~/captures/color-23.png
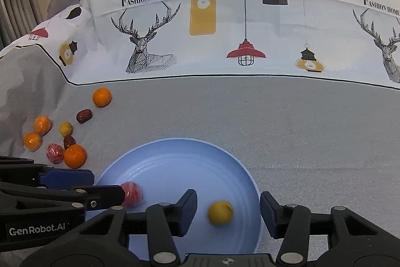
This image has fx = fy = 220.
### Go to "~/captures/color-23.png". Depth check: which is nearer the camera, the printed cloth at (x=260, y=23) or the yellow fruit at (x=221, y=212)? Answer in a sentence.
Depth-wise, of the printed cloth at (x=260, y=23) and the yellow fruit at (x=221, y=212), the nearer is the yellow fruit.

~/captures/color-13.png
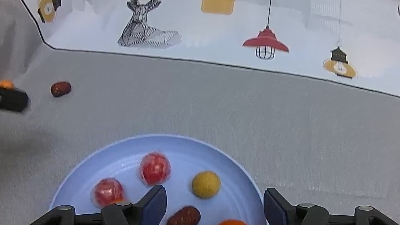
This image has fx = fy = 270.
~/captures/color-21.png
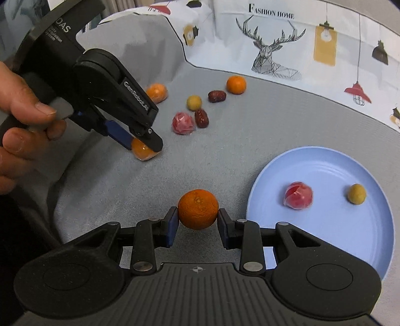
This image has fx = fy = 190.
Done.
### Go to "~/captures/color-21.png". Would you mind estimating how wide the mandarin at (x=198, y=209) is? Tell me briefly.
Width-wise, the mandarin at (x=198, y=209) comes in at 30 millimeters.

